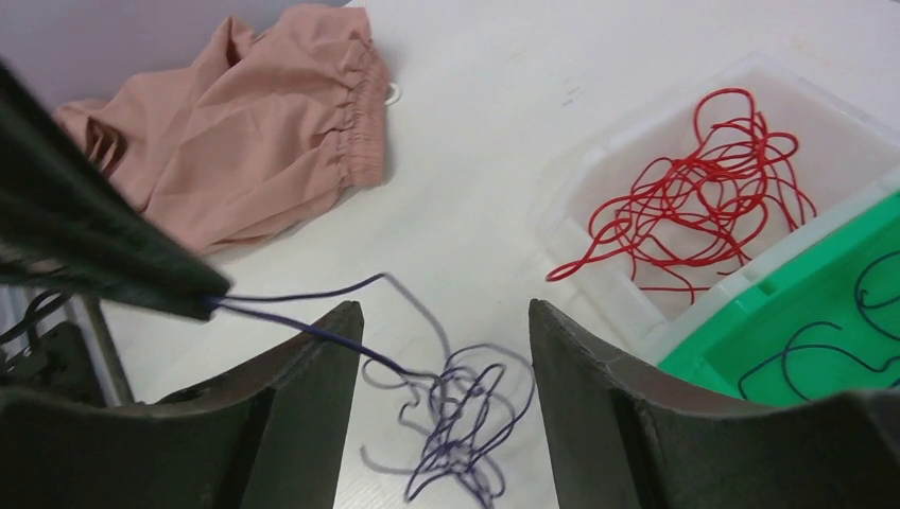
The gripper's remaining advance to be level with the green tray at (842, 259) is six centimetres.
With respect to the fingers, the pink cloth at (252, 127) is located on the left.
Centering the tool tip on the green tray calls for a sideways translation of twenty centimetres right.
The pink cloth lies ahead of the gripper tips, along the gripper axis, by twenty-seven centimetres.
